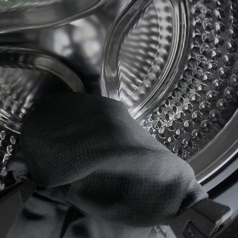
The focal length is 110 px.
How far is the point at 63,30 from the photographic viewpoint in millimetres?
122

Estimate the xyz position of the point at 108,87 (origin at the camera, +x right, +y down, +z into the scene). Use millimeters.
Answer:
(-19, -64, 226)

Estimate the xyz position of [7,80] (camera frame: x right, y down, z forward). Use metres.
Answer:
(-0.203, -0.078, 0.142)

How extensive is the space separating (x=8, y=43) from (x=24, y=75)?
65 millimetres

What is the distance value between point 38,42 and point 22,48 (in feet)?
0.10

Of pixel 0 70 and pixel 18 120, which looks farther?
pixel 18 120

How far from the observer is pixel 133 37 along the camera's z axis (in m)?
0.19

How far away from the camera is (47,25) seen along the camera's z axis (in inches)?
4.26

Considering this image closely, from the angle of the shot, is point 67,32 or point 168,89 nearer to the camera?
point 67,32

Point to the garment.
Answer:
(105, 160)

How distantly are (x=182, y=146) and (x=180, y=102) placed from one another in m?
0.10

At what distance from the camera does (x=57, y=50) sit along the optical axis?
0.14 meters

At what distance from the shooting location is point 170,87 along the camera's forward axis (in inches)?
11.46

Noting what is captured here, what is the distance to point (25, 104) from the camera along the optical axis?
0.20m

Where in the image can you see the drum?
(219, 62)

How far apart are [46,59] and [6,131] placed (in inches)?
7.95

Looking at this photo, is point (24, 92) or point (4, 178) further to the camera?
point (24, 92)

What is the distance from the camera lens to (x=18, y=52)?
115 millimetres

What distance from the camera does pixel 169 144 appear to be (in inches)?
10.41
